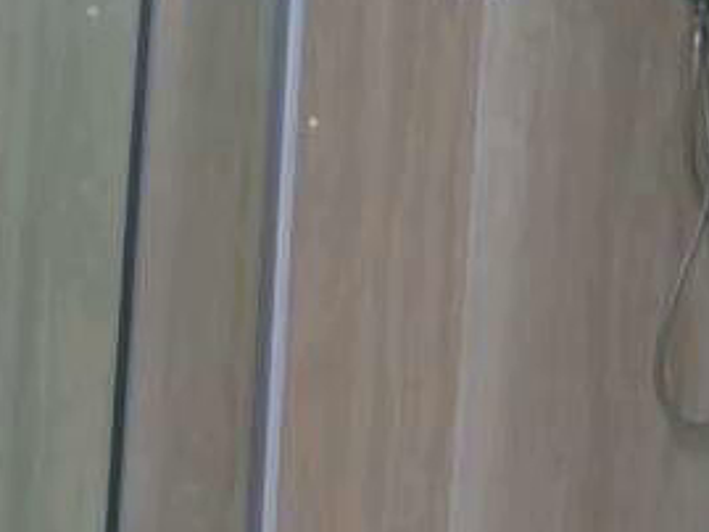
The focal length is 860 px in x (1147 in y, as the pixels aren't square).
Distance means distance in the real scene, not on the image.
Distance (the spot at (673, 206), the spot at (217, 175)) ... 804 mm.
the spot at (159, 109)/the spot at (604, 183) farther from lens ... The spot at (604, 183).
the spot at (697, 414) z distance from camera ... 1054 mm.
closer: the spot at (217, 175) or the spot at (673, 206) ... The spot at (217, 175).
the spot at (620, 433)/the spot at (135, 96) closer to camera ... The spot at (135, 96).
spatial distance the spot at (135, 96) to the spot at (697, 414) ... 818 mm.
